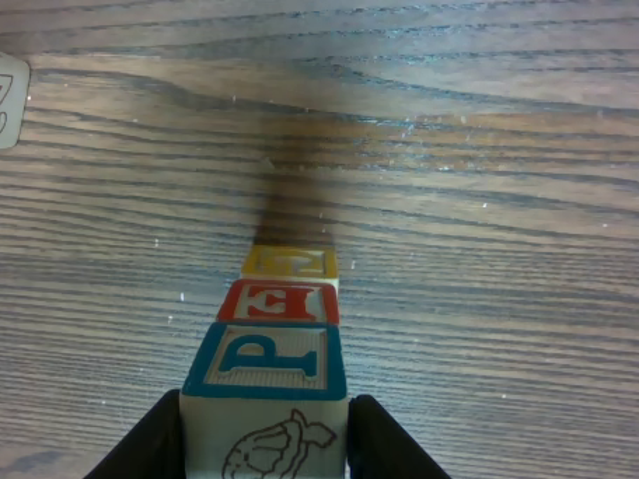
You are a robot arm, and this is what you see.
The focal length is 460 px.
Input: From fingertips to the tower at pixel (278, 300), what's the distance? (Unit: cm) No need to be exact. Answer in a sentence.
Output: Measured at the fingertips, my distance to the tower at pixel (278, 300) is 3 cm.
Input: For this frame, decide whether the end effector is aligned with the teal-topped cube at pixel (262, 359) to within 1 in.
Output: yep
